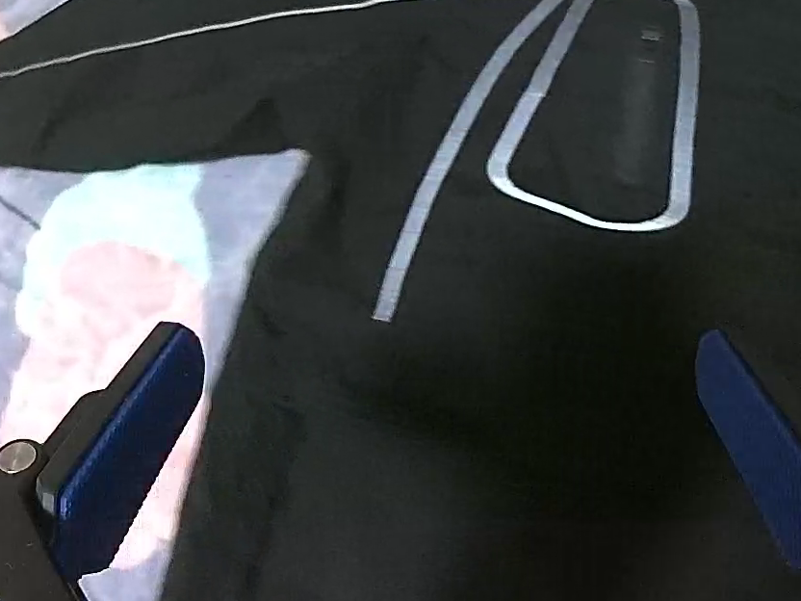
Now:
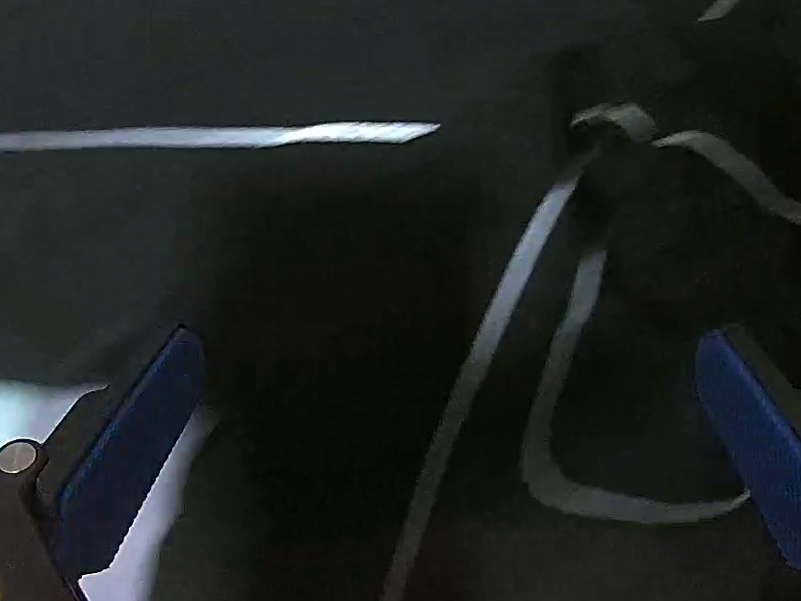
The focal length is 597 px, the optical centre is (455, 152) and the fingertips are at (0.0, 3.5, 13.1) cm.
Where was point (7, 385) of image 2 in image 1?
[198, 165]
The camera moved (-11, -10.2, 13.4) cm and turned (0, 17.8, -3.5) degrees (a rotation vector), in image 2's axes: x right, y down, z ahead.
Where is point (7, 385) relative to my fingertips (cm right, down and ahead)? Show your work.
Match in image 1: (198, 165)
Lens distortion: too large to triangulate
Depth ≈ 18.1 cm
Right of the camera ≈ -18.6 cm
Down from the camera ≈ 9.7 cm
From the fingertips = (right, down, depth) - fingertips = (-18.6, 9.7, 18.1) - (0.0, 3.5, 13.1) = (-18.6, 6.2, 5.0) cm
If I closed now, would that point be between the fingertips? no
